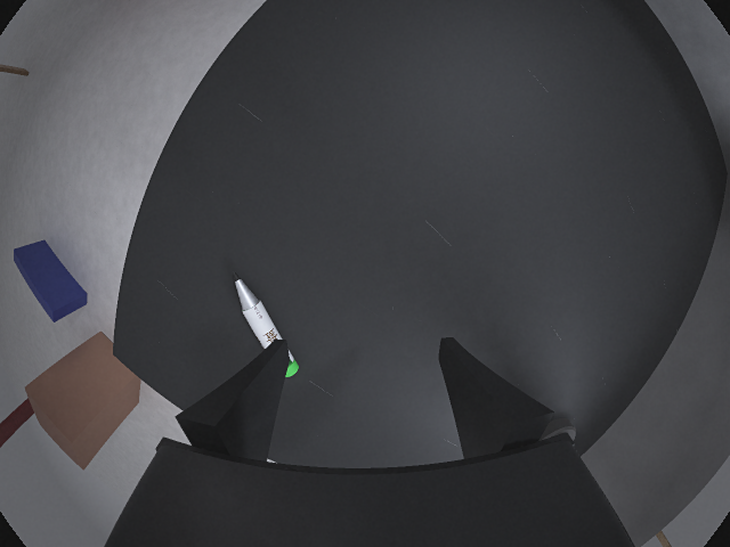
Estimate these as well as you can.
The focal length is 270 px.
| the marker at (260,320) camera range (centimetres) | 18.3 |
| the point at (384,233) camera range (centimetres) | 18.3 |
| the point at (520,209) camera range (centimetres) | 17.9 |
| the point at (226,372) camera range (centimetres) | 21.4 |
| the point at (260,147) camera range (centimetres) | 16.4 |
| the point at (222,139) camera range (centimetres) | 16.0 |
